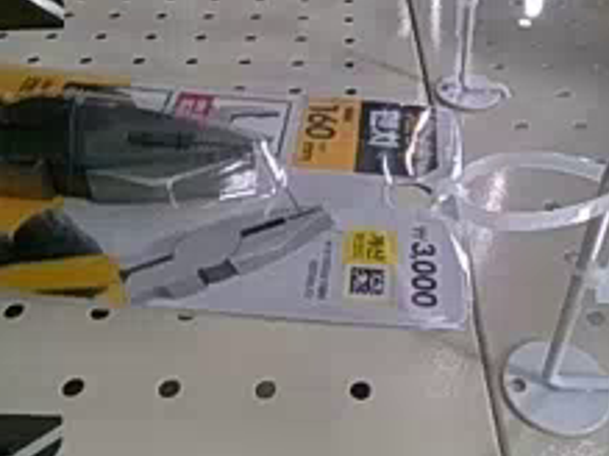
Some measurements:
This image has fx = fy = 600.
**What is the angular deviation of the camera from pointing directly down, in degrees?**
Around 46 deg.

